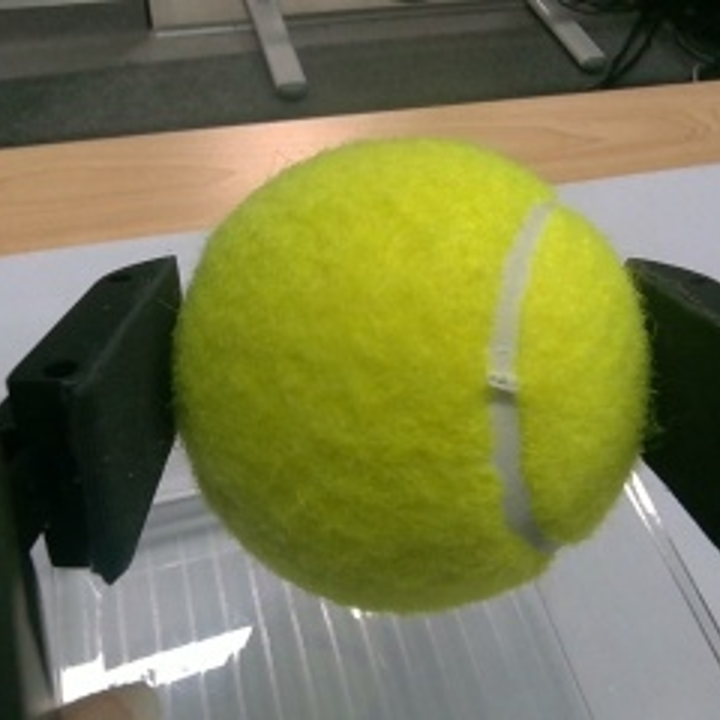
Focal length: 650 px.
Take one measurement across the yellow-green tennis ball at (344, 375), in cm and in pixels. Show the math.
True span ≈ 6.8 cm
Edge pixels: (175, 375), (649, 375)
Span in pixels = 649 - 175 = 474 px
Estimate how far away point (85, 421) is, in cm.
7.5
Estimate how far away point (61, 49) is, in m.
1.449
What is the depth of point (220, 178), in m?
0.347
